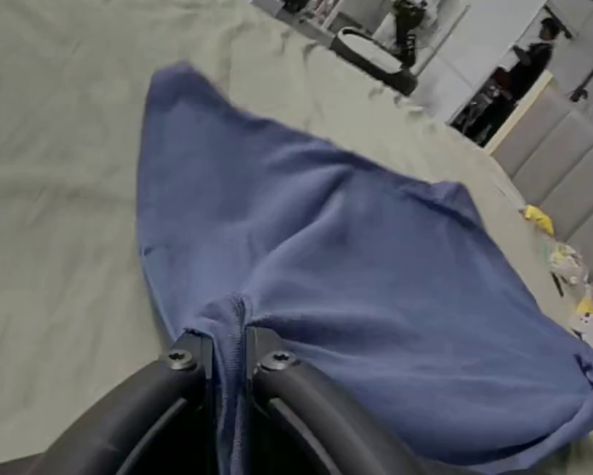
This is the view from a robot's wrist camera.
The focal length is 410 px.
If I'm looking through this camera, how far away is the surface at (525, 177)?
1.270 m
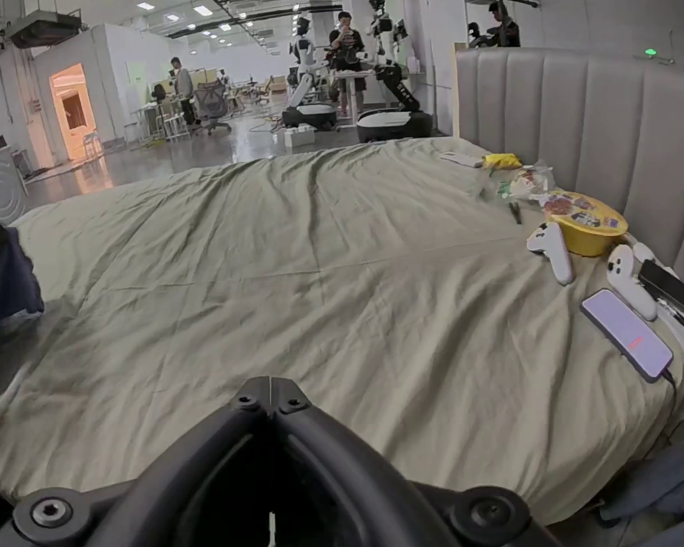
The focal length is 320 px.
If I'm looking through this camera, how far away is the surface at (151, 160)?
3.923 m
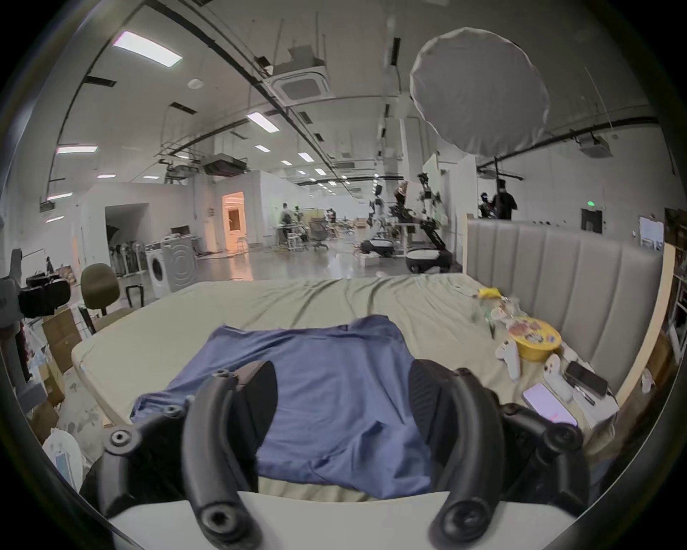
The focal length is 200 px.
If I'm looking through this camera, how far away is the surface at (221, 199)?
6.814 m
